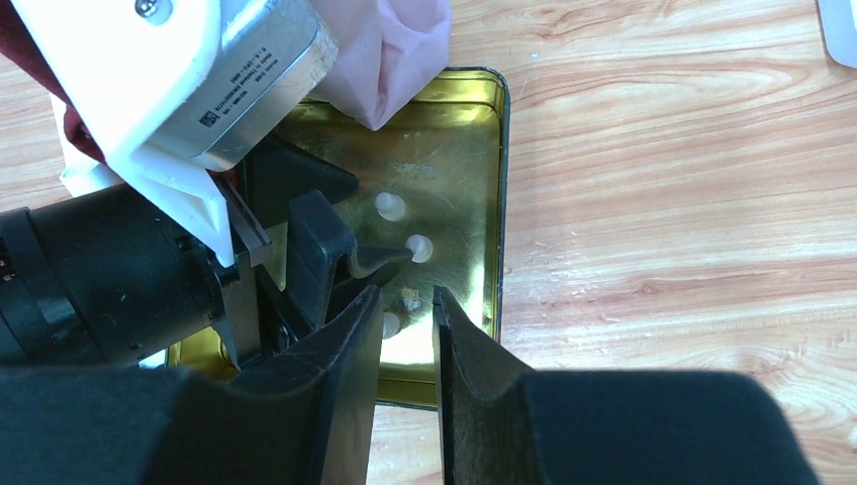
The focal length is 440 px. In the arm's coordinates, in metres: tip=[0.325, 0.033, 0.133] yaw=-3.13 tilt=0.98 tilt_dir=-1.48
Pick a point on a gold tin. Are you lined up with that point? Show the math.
Gold tin: pixel (433, 161)
Going straight down, the gripper lands at: (437, 293)
Gap right in the image ≈ -0.002 m
Gap up in the image ≈ 0.080 m
Image right, in the arm's axes = (cos(yaw), sin(yaw)) = (cos(-3.13), sin(-3.13)) = (-1.000, -0.012)
Image up, in the arm's axes = (-sin(yaw), cos(yaw)) = (0.012, -1.000)
Move = gap right · image right + gap up · image up = -0.002 · (-1.000, -0.012) + 0.080 · (0.012, -1.000) = (0.003, -0.080) m
New position = tip + move = (0.325, 0.033) + (0.003, -0.080) = (0.328, -0.047) m
Length of the move = √(0.003² + (-0.080)²) = 0.080 m
Lined up (within 0.02 m)? 0.080 ≥ 0.02, so no
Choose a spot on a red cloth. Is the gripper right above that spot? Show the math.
Red cloth: pixel (22, 53)
Going straight down, the gripper lands at: (437, 293)
Gap right in the image ≈ -0.083 m
Gap up in the image ≈ 0.059 m
Image right, in the arm's axes = (cos(yaw), sin(yaw)) = (cos(-3.13), sin(-3.13)) = (-1.000, -0.012)
Image up, in the arm's axes = (-sin(yaw), cos(yaw)) = (0.012, -1.000)
Move = gap right · image right + gap up · image up = -0.083 · (-1.000, -0.012) + 0.059 · (0.012, -1.000) = (0.084, -0.058) m
New position = tip + move = (0.325, 0.033) + (0.084, -0.058) = (0.409, -0.025) m
Length of the move = √(0.084² + (-0.058)²) = 0.102 m
Lined up (within 0.02 m)? 0.102 ≥ 0.02, so no
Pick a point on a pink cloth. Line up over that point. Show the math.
Pink cloth: pixel (391, 32)
Going straight down, the gripper lands at: (437, 293)
Gap right in the image ≈ -0.009 m
Gap up in the image ≈ 0.104 m
Image right, in the arm's axes = (cos(yaw), sin(yaw)) = (cos(-3.13), sin(-3.13)) = (-1.000, -0.012)
Image up, in the arm's axes = (-sin(yaw), cos(yaw)) = (0.012, -1.000)
Move = gap right · image right + gap up · image up = -0.009 · (-1.000, -0.012) + 0.104 · (0.012, -1.000) = (0.010, -0.104) m
New position = tip + move = (0.325, 0.033) + (0.010, -0.104) = (0.335, -0.071) m
Length of the move = √(0.010² + (-0.104)²) = 0.104 m
Lined up before moving (within 0.02 m)? 0.104 ≥ 0.02, so no
